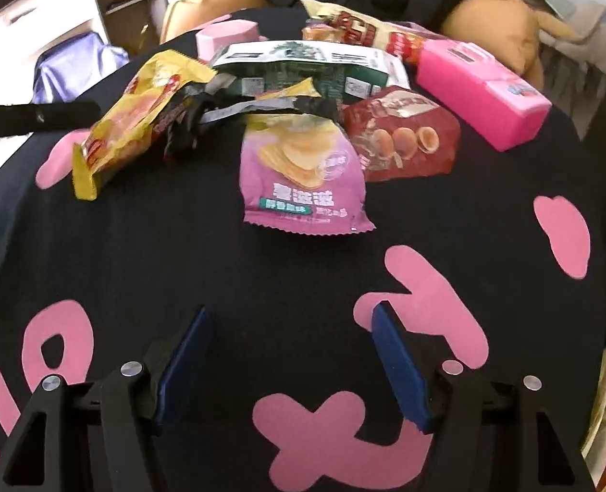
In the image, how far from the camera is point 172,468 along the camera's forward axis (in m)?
0.087

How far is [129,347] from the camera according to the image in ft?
0.374

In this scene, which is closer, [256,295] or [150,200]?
[256,295]

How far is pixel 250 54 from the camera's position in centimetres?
19.9

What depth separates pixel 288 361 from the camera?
0.115 metres

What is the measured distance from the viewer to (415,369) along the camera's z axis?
76mm

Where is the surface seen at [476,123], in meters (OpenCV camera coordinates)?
(0.141, -0.097, 0.195)

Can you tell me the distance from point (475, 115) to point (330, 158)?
145 millimetres

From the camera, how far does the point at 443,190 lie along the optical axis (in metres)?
0.164

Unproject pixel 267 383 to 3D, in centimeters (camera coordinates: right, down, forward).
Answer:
(-1.4, 5.5, 11.0)

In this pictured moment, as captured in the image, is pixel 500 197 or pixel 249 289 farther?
pixel 500 197

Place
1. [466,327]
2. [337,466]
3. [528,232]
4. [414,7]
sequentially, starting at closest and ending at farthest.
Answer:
[337,466] < [466,327] < [528,232] < [414,7]

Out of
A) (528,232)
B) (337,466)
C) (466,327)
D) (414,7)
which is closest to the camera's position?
(337,466)

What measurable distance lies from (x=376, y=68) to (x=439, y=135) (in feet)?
0.253

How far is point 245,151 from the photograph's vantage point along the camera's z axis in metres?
0.149

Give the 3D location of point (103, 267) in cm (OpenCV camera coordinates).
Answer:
(-10.8, 1.3, 13.4)

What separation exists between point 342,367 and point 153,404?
7.5cm

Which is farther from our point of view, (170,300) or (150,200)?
(150,200)

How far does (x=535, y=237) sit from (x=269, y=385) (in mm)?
177

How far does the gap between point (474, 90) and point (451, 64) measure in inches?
1.15

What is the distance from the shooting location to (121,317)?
0.121 metres

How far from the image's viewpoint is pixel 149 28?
126.0cm

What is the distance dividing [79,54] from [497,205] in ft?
5.814
